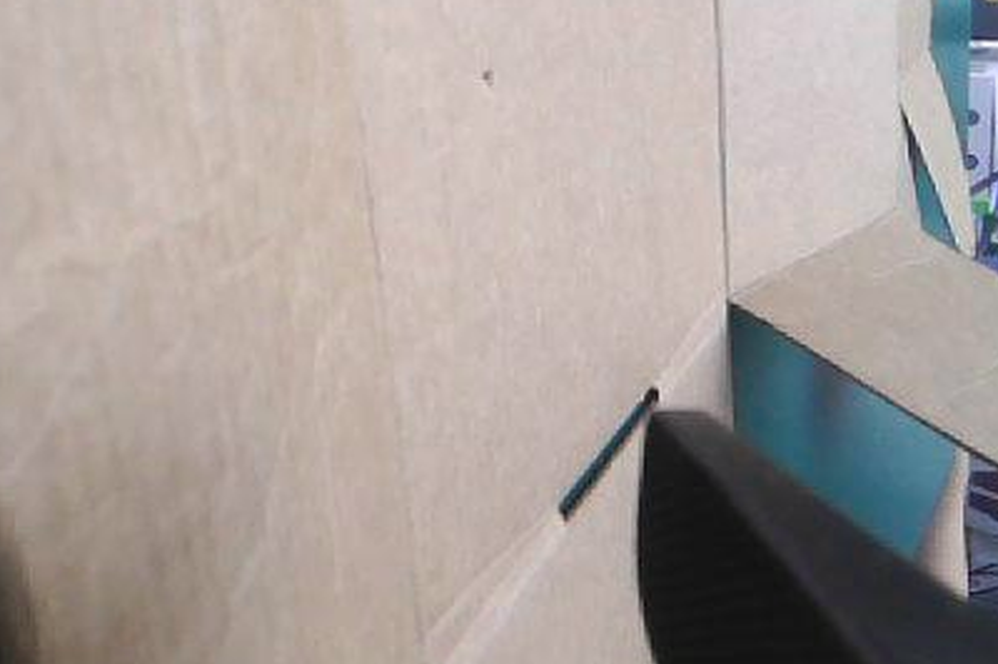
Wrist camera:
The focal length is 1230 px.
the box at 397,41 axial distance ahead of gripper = 7 cm
